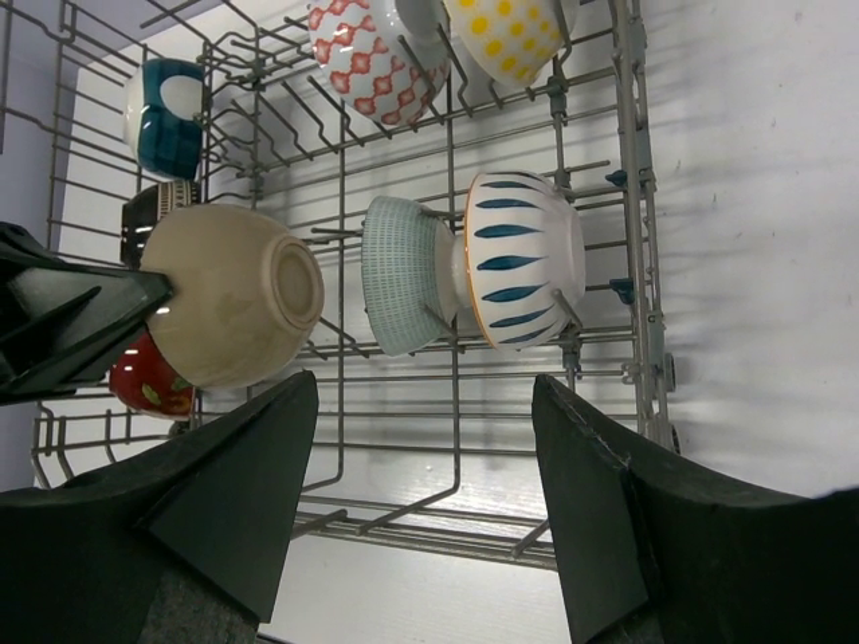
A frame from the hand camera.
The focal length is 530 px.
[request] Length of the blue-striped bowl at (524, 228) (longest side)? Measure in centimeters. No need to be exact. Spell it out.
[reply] Ten centimetres.
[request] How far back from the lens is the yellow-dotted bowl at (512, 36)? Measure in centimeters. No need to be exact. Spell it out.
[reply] Thirty-two centimetres.
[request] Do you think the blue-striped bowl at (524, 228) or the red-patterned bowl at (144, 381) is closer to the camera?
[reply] The blue-striped bowl.
